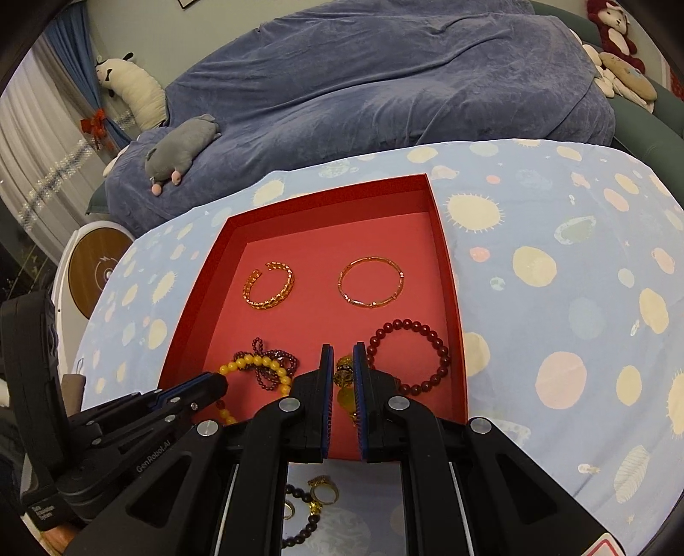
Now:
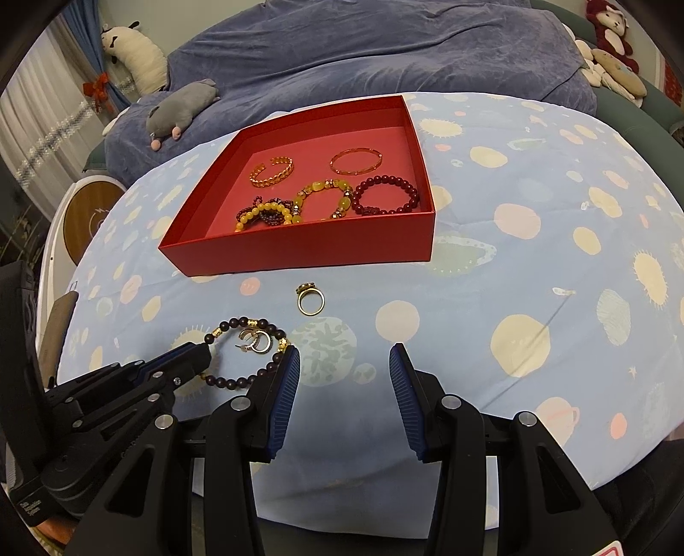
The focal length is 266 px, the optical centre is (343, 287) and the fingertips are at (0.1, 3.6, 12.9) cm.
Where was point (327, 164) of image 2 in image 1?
[335, 282]
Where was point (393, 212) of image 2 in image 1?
[416, 388]
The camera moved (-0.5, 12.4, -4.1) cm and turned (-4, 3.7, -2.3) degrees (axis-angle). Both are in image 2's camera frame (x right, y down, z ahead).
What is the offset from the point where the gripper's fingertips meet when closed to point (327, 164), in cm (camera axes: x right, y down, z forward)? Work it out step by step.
In image 1: (335, 282)
Lens distortion: too large to triangulate
Depth: about 29.6 cm
Right of the camera: about -2.0 cm
Down from the camera: about -14.9 cm
From the fingertips = (right, down, depth) - fingertips = (-2.0, -14.9, 29.6) - (0.1, 3.6, 12.9) = (-2.1, -18.5, 16.7) cm
Between the fingers? no
